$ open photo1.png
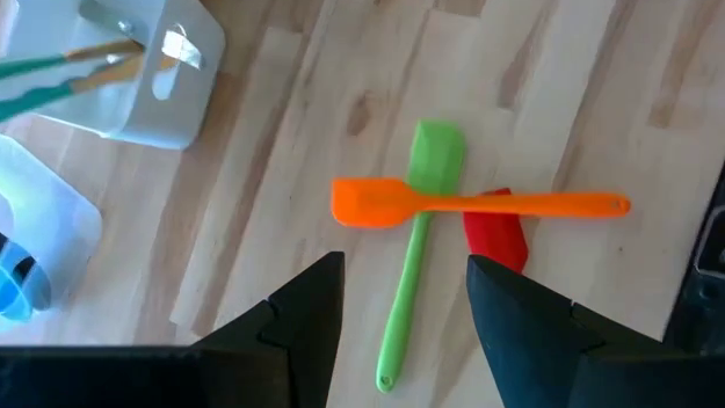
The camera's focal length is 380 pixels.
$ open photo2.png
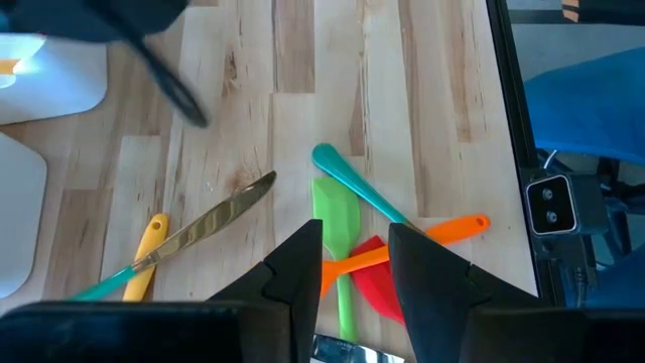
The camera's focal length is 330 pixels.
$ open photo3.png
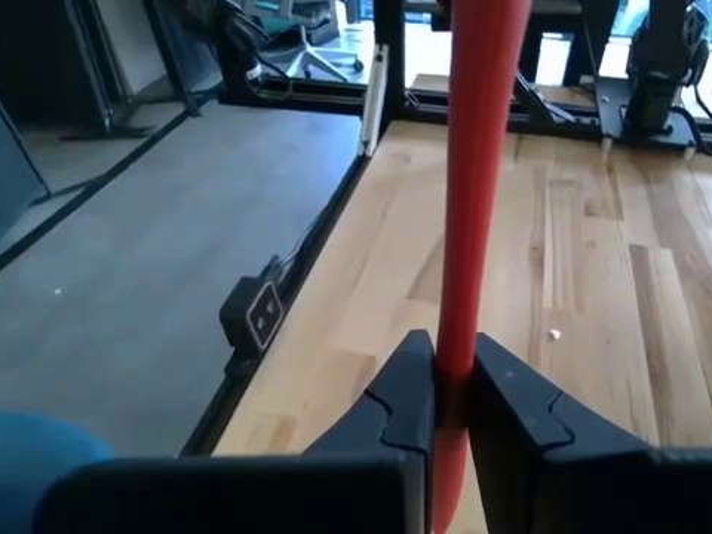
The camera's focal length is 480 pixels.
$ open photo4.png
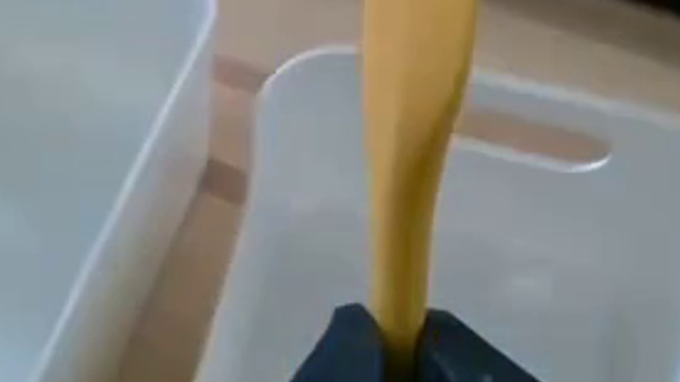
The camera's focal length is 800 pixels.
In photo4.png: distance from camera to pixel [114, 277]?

Pixel [114, 277] appears at a camera distance of 9 inches.

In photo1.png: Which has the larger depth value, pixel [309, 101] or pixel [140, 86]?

Out of pixel [309, 101] and pixel [140, 86], the one further from the camera is pixel [309, 101].

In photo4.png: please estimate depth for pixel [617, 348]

Along the camera's viewing axis, pixel [617, 348] is 10 inches out.

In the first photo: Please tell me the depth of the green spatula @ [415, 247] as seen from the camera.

From where the picture was taken, the green spatula @ [415, 247] is about 11 inches away.

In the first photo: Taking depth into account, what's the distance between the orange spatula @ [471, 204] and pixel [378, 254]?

A string stretched from the orange spatula @ [471, 204] to pixel [378, 254] would measure 3 inches.

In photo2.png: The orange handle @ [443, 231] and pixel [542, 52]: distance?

The vector from the orange handle @ [443, 231] to pixel [542, 52] has a length of 61 inches.

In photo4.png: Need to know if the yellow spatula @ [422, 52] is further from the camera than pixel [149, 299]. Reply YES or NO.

NO

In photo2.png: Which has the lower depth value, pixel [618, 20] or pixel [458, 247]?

Of pixel [618, 20] and pixel [458, 247], the one in front from the camera's view is pixel [458, 247].

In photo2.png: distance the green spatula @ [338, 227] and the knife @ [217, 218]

The estimated distance from the knife @ [217, 218] to the green spatula @ [338, 227] is 4 inches.

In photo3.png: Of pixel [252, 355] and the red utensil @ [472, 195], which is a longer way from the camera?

Of pixel [252, 355] and the red utensil @ [472, 195], the one with the larger depth is pixel [252, 355].

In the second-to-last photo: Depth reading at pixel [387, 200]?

The camera is separated from pixel [387, 200] by 22 inches.

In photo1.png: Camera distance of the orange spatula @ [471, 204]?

The orange spatula @ [471, 204] sits 10 inches from the camera.

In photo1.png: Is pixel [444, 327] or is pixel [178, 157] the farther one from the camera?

In terms of distance to the camera, between pixel [444, 327] and pixel [178, 157] the larger belongs to pixel [178, 157].

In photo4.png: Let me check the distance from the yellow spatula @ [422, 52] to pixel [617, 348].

distance from the yellow spatula @ [422, 52] to pixel [617, 348] is roughly 7 inches

